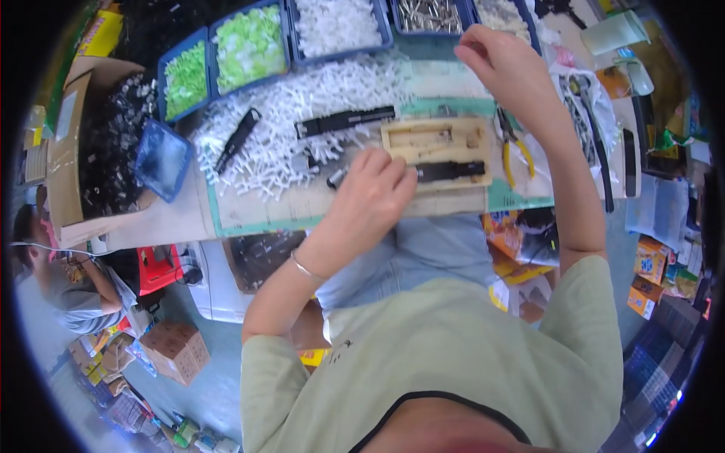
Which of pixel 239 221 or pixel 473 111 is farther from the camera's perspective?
pixel 239 221

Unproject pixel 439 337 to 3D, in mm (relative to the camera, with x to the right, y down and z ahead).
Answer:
(76, 116, 215)

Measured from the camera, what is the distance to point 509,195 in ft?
0.960

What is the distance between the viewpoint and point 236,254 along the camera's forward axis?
26.46 inches

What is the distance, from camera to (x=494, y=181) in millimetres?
290

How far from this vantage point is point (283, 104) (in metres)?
0.252

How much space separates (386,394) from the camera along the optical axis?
0.171 metres

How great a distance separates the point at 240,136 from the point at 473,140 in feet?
1.019

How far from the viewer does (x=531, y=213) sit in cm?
49.6

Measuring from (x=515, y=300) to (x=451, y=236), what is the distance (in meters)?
0.539

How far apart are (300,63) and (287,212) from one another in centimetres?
20.2

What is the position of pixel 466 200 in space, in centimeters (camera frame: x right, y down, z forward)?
(13.8, -3.7, 30.0)

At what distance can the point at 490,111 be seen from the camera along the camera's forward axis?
26.5 centimetres

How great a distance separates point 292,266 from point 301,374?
0.151 metres

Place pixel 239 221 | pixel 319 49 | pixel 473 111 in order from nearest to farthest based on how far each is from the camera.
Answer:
pixel 319 49, pixel 473 111, pixel 239 221

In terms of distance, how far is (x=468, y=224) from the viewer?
1.184ft

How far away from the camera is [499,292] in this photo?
0.678 m

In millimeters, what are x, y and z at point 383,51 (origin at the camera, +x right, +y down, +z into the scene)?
(23, -238, 249)

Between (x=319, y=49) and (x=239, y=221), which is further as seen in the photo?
(x=239, y=221)

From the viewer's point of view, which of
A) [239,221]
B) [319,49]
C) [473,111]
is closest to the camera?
[319,49]

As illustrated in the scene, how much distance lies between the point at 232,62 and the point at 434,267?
0.455m

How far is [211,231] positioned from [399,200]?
0.312 m

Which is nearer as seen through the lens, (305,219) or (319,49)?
(319,49)
